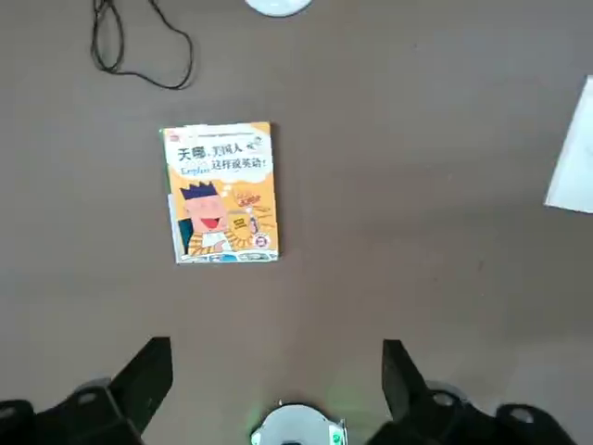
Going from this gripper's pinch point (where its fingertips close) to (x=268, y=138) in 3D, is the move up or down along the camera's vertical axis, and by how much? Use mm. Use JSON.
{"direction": "up", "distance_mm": 194}

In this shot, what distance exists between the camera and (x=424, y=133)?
1.958 feet

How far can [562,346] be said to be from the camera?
0.688m

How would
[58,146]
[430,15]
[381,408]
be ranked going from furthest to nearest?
[381,408] → [58,146] → [430,15]

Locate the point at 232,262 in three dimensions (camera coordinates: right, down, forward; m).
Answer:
(-0.121, 0.065, 0.662)

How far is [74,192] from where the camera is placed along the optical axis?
0.638 m

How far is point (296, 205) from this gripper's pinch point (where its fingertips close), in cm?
48.5

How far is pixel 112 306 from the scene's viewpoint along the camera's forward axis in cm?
69.3

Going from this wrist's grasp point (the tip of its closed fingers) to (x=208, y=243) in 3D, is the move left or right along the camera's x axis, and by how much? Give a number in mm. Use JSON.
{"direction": "left", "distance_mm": 150}

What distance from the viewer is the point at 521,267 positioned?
0.650 metres

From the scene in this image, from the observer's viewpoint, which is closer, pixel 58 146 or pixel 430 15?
pixel 430 15

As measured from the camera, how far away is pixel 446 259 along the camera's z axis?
0.651 m

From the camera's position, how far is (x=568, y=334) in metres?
0.681

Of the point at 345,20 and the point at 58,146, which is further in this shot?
the point at 58,146

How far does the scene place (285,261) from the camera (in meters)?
0.659

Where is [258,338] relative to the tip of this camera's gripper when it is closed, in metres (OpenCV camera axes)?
(-0.068, 0.166, 0.545)

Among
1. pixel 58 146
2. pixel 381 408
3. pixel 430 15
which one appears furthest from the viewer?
pixel 381 408

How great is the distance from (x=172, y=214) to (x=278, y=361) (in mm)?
350

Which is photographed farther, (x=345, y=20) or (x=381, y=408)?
(x=381, y=408)

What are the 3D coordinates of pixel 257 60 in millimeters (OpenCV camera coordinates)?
(-66, -268, 575)

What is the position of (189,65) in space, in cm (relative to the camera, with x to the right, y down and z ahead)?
(-17.6, -26.3, 58.0)

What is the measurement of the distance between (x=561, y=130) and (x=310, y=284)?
0.497 meters

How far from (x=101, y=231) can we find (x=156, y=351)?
61.4 centimetres

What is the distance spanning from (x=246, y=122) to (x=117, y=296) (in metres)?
0.413

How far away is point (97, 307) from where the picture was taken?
0.695 metres

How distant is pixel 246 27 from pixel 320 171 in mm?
255

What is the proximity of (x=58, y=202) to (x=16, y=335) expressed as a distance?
0.993 ft
